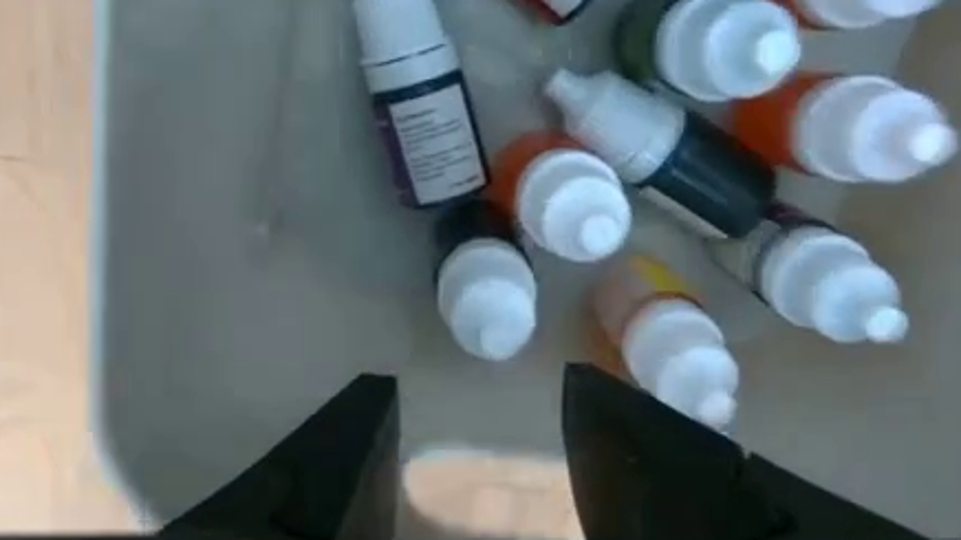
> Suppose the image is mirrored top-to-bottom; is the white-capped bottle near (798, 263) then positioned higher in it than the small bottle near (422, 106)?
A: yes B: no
A
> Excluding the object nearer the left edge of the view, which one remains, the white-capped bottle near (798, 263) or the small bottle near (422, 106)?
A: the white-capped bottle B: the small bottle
A
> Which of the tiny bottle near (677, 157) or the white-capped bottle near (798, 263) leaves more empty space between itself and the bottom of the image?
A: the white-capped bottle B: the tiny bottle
B
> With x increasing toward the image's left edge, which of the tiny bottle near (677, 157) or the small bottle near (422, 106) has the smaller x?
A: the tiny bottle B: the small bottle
A
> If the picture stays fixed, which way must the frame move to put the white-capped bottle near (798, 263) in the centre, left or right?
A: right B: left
A
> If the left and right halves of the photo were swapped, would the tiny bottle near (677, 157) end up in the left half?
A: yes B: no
A
